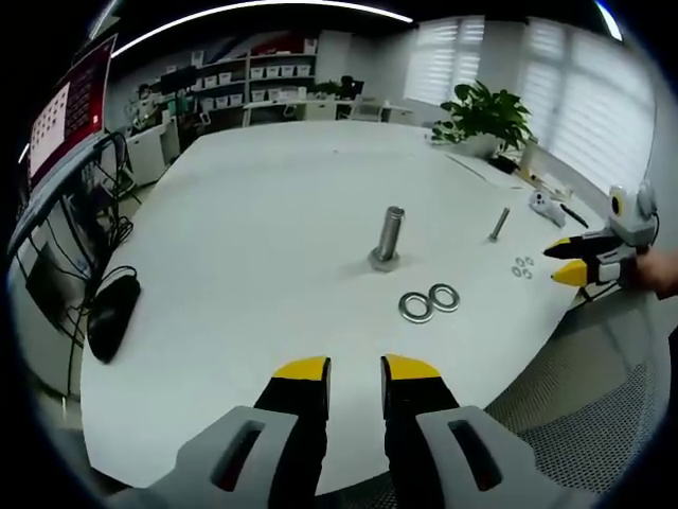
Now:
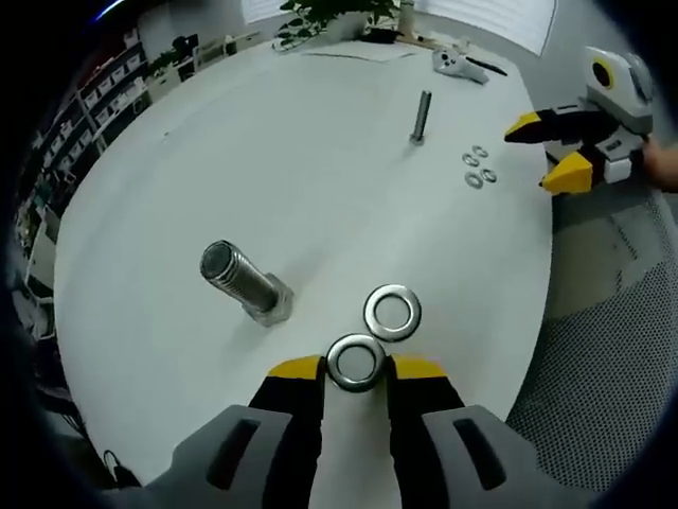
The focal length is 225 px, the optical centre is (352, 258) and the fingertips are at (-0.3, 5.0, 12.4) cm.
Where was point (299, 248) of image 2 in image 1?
[408, 250]
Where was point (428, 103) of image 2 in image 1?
[506, 216]
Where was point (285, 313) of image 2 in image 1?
[389, 268]
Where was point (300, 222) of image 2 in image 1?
[414, 241]
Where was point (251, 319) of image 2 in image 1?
[368, 260]
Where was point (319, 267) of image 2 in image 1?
[415, 262]
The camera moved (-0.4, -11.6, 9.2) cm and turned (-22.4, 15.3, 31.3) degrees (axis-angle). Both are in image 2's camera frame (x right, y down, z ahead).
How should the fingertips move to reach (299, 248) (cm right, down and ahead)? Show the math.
In image 1: (408, 250)
Lens distortion: small
With the camera's turn undone = (408, 250) rotated by (22.4, -15.3, -31.3) degrees = (313, 146)
Disparity in y = 146 - 248 = -102 px
Pixels from centre = 146 - 258 = -112 px
Depth = (focal length * move down - pixels from centre * move ahead) / disparity = (225 * (-11.6) - (-112) * 9.2) / (-102) = (-2610 - (-1030.4)) / (-102) = -1579.6 / (-102) = 15.5 cm
Right of the camera = (x - centre x) * depth / focal length = (299 - 352) * 15.5 / 225 = -3.7 cm
Down from the camera = (y - centre y) * depth / focal length = (248 - 258) * 15.5 / 225 = -0.7 cm
Offset = (right, down, depth) - fingertips = (-3.7, -0.7, 15.5) - (-0.3, 5.0, 12.4) = (-3.4, -5.7, 3.1) cm
Between the fingers? no
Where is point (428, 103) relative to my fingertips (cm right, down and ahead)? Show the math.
In image 1: (506, 216)
Lens distortion: significant, but it mostly cancels in the depth
With the camera's turn undone = (506, 216) rotated by (22.4, -15.3, -31.3) degrees = (385, 58)
Disparity in y = 58 - 103 = -45 px
Pixels from centre = 58 - 258 = -200 px
Depth = (focal length * move down - pixels from centre * move ahead) / disparity = (225 * (-11.6) - (-200) * 9.2) / (-45) = (-2610 - (-1840)) / (-45) = -770 / (-45) = 17.1 cm
Right of the camera ~ 7.3 cm
Down from the camera ~ -15.0 cm
Offset = (right, down, depth) - fingertips = (7.3, -15.0, 17.1) - (-0.3, 5.0, 12.4) = (7.6, -20.0, 4.7) cm
Between the fingers? no
